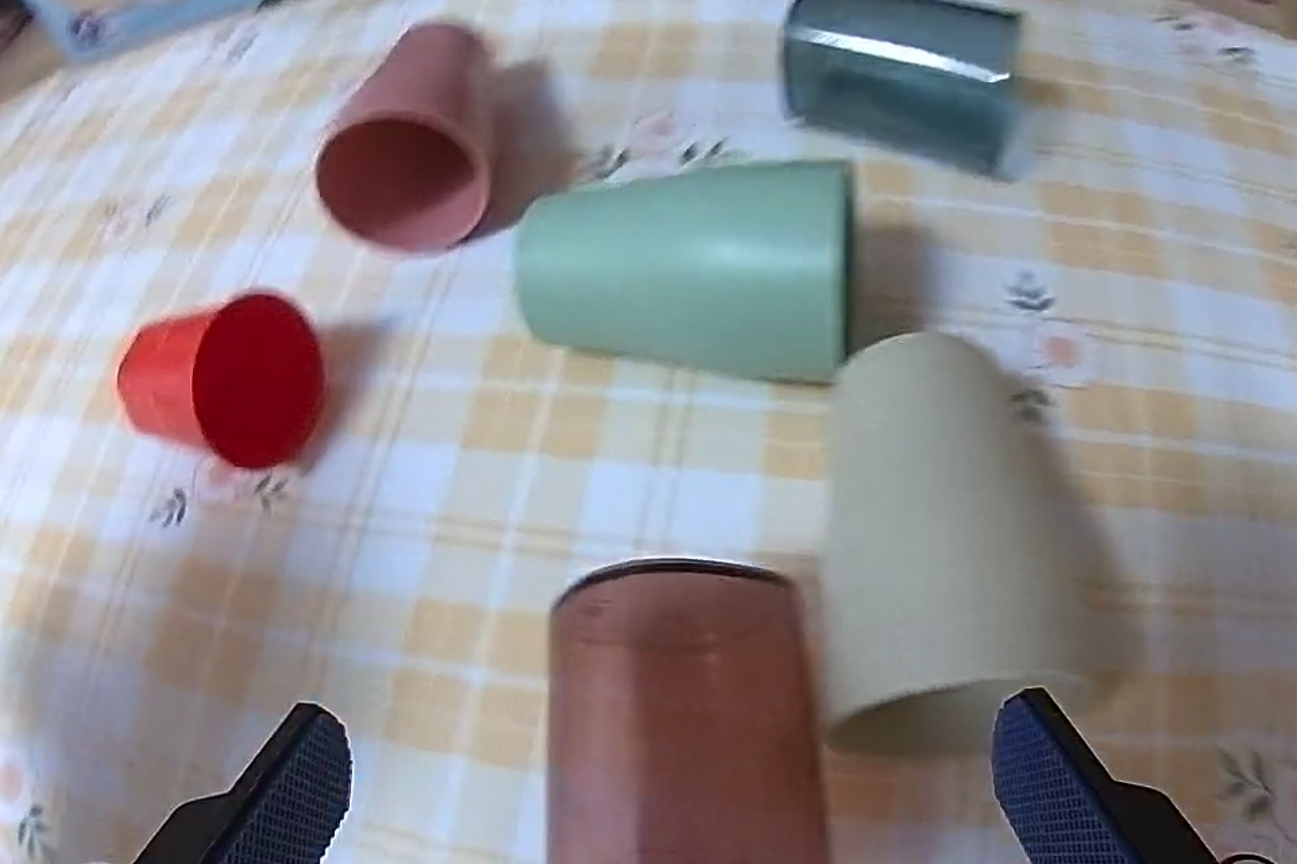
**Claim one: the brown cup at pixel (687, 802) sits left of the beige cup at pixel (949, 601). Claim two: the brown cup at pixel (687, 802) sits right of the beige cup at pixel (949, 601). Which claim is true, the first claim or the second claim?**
the first claim

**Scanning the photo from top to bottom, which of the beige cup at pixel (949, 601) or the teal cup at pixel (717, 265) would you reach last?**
the beige cup

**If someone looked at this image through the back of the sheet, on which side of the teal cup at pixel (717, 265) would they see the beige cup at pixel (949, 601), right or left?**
left

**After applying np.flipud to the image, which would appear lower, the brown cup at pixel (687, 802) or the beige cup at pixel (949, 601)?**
the beige cup

